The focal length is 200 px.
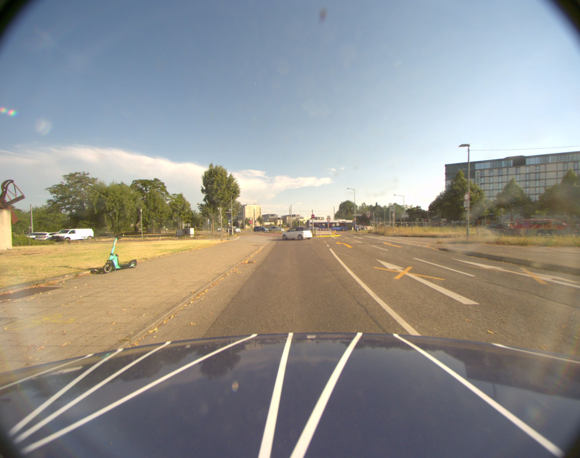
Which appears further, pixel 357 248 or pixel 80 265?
pixel 357 248

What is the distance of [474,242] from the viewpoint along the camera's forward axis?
46.3ft

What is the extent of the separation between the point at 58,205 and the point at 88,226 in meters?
9.24

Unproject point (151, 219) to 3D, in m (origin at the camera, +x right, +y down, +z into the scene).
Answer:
(-28.43, -2.37, 41.46)

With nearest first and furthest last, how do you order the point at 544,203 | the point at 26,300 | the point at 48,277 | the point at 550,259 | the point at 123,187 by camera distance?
the point at 26,300 → the point at 48,277 → the point at 550,259 → the point at 123,187 → the point at 544,203

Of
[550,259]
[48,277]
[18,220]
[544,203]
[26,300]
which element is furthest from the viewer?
[544,203]

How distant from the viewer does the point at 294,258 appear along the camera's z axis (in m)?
10.5

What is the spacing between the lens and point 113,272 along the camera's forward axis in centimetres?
657

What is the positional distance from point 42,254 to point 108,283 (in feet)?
30.6

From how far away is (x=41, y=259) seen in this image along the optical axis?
9.23 m

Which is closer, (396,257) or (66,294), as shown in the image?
(66,294)

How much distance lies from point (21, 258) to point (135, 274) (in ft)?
26.0

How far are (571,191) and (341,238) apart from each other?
56.9 meters

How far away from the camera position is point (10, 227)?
12.6 m

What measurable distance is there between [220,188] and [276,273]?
28.2 meters

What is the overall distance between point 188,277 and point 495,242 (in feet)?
59.2

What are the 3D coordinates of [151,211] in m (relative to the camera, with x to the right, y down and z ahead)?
(-27.94, -3.98, 40.66)

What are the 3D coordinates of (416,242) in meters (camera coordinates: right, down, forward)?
(11.93, 1.01, 19.30)

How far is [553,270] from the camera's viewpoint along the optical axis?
20.0 ft

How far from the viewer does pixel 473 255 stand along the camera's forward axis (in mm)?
9105

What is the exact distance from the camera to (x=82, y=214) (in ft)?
134

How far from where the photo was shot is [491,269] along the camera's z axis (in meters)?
6.94

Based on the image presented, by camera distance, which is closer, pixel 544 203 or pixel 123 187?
pixel 123 187
